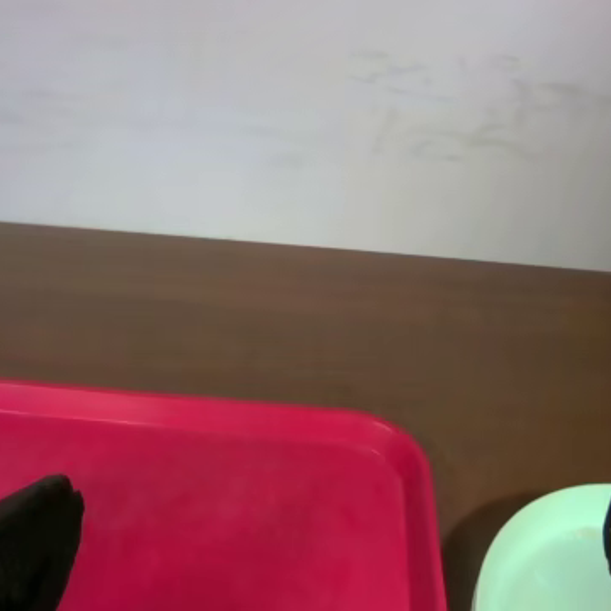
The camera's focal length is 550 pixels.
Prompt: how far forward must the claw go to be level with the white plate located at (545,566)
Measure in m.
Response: About 0.121m.

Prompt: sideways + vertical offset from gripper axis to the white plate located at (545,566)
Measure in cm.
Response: Right: 10.1cm / down: 15.9cm.

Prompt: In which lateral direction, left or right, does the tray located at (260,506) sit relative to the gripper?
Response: Left.

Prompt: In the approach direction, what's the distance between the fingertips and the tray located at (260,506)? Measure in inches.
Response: About 6.1in.

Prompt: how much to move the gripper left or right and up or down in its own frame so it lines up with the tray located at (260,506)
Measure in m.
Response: Left: 0.044m / down: 0.155m.

